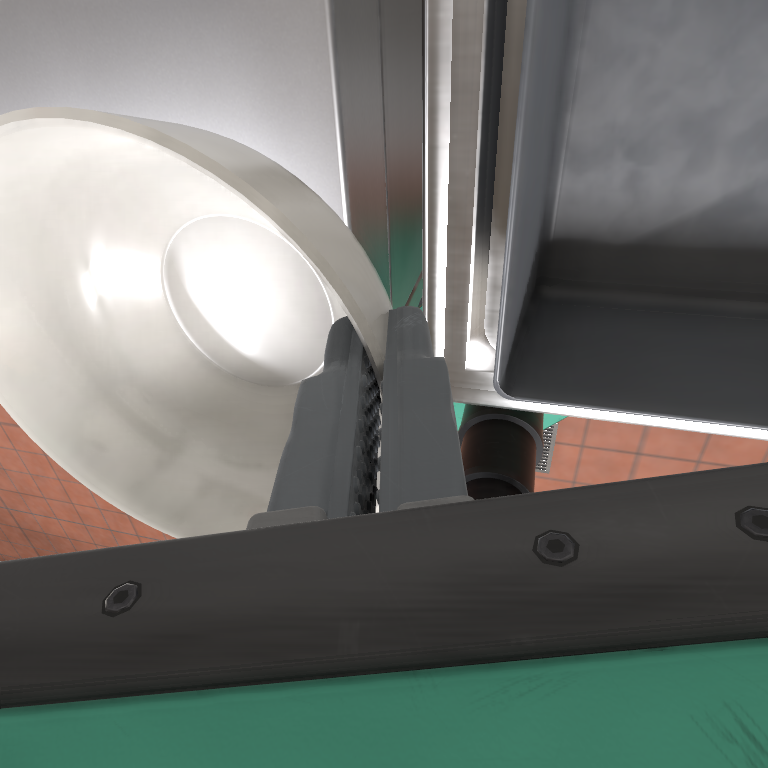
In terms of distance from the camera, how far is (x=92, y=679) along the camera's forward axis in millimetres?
56

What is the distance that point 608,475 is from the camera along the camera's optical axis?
1605mm

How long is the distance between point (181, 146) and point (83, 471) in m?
0.14

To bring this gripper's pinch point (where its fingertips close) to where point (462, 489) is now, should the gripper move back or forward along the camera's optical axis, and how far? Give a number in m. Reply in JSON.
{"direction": "back", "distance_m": 0.067}

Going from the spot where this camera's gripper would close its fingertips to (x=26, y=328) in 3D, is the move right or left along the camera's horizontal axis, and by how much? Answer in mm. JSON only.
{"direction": "left", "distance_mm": 123}

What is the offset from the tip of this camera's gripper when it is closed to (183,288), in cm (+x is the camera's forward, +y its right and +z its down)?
(4.7, -7.4, -2.4)

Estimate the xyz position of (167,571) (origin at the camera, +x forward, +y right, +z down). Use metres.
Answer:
(0.066, -0.026, 0.023)

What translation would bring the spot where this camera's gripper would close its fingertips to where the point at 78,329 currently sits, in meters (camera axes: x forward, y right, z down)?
(0.048, -0.113, -0.008)

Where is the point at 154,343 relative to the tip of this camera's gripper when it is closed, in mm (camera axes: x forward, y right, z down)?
(60, -90, -4)

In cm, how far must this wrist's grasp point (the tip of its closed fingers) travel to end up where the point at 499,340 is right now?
15.2

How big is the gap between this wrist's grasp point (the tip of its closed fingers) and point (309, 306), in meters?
0.04

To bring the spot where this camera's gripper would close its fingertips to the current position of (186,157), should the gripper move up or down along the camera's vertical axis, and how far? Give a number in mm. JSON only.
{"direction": "up", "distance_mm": 34}

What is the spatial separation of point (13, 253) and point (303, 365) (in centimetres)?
9.8

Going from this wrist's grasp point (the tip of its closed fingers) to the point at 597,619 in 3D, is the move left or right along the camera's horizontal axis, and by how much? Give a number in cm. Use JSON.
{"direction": "right", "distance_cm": 2.0}

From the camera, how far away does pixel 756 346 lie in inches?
12.73

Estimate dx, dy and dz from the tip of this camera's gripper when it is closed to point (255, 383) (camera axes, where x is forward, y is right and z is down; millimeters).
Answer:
(64, -51, 12)

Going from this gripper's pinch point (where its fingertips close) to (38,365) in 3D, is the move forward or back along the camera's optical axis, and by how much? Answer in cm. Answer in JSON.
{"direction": "forward", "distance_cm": 4.0}

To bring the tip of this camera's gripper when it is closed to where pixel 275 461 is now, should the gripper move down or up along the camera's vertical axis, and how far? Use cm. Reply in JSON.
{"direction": "down", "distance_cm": 4.2}

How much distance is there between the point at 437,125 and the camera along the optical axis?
13.12 inches
